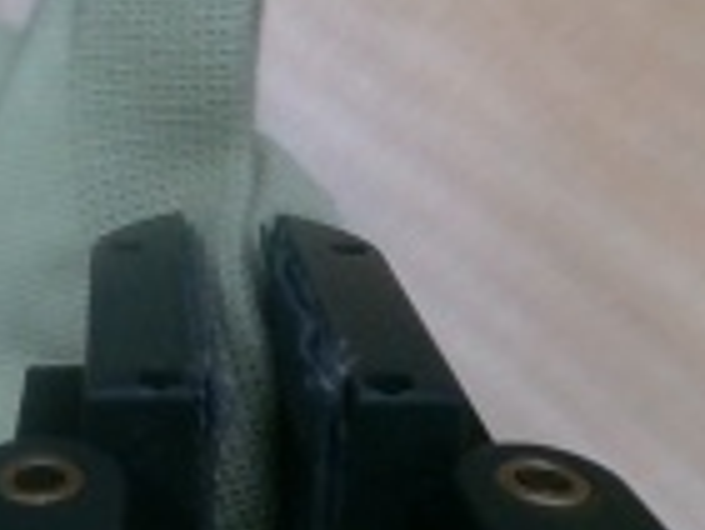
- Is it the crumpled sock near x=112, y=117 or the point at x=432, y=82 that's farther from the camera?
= point at x=432, y=82
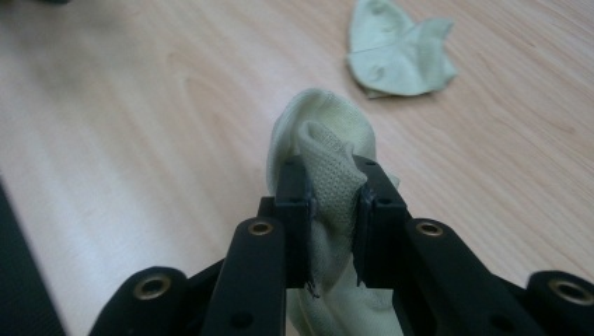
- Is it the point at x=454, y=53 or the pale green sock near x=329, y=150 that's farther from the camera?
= point at x=454, y=53
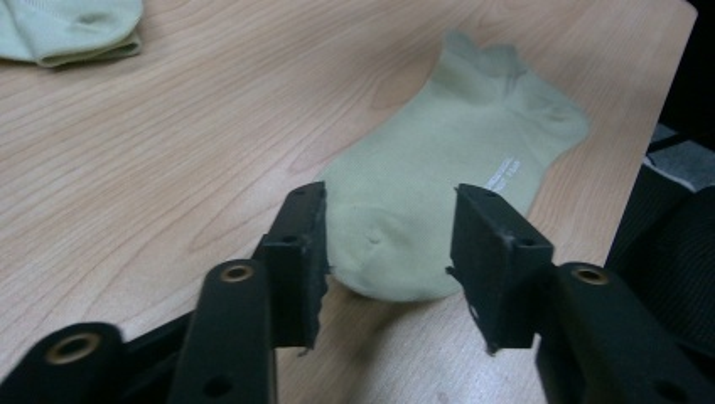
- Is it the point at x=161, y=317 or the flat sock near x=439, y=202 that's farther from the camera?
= flat sock near x=439, y=202
